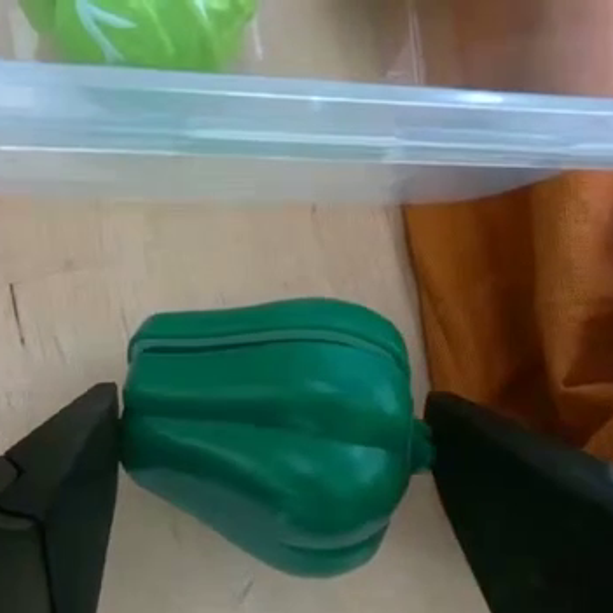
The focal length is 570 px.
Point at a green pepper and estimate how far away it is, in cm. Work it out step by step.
Pixel: (275, 439)
Opposite edges: (277, 303), (277, 566)
Size in pixels = 566 - 303 = 263 px
Physical size ~ 4.6 cm
Distance from the camera = focal length * physical size / size in pixels = 570 * 4.6 / 263 = 10.0 cm
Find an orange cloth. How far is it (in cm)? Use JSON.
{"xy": [601, 276], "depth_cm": 11.9}
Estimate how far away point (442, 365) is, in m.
0.135
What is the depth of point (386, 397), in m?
0.091
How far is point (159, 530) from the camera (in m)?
0.121
